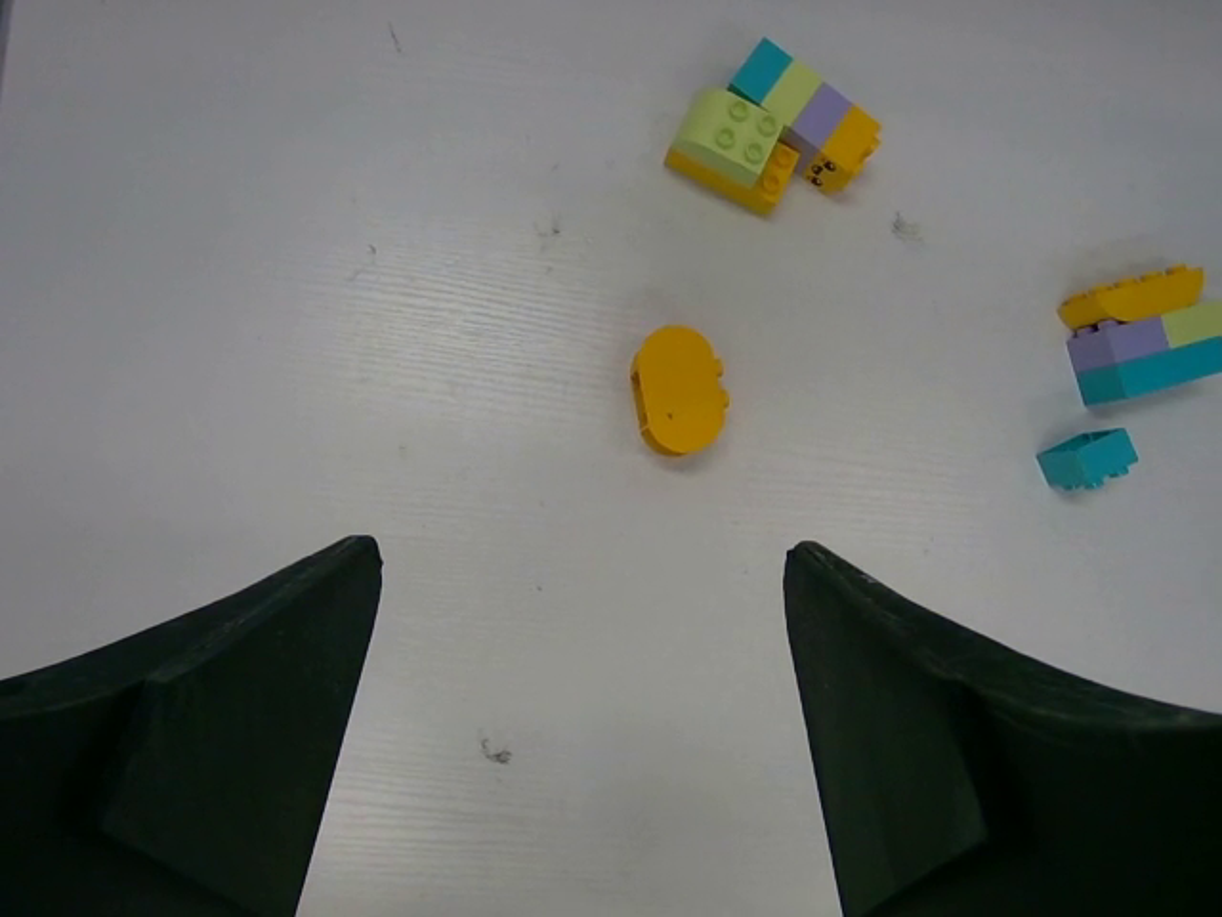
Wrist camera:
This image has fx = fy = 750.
Any idea how wide the single orange lego at (680,390) is? Reply in plain English.
Answer:
The real width of the single orange lego at (680,390) is roughly 4.3 cm.
What is the longest dimension of the single orange lego at (680,390)? Reply in plain English.
Answer:
At its longest, the single orange lego at (680,390) measures roughly 6.3 cm.
How far is the single orange lego at (680,390) to the cyan lego at (1087,459)? Reply in plain English.
Answer:
The cyan lego at (1087,459) lies at a distance from the single orange lego at (680,390) of about 21.5 cm.
